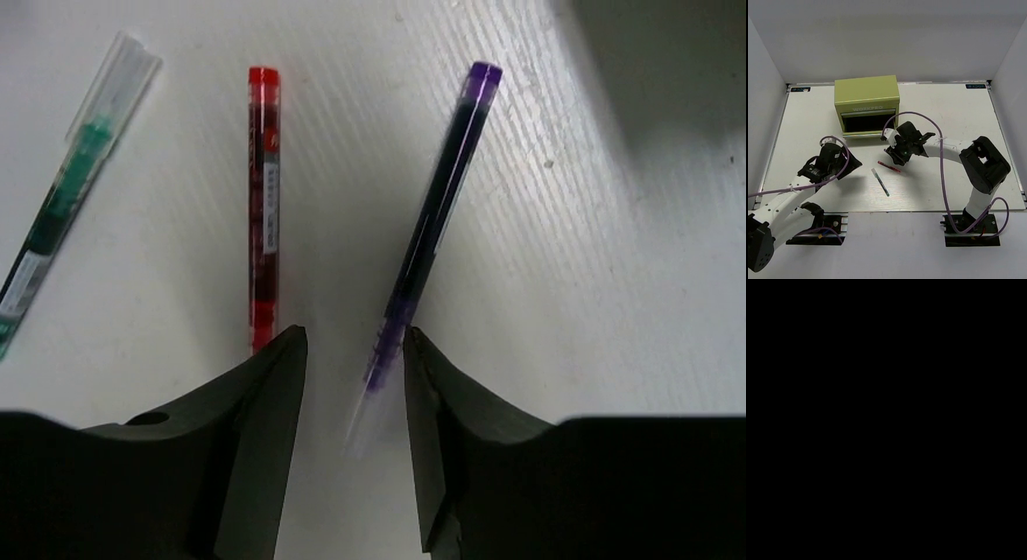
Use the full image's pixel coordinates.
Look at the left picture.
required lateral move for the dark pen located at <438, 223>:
right
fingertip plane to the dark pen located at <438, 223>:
2.7 centimetres
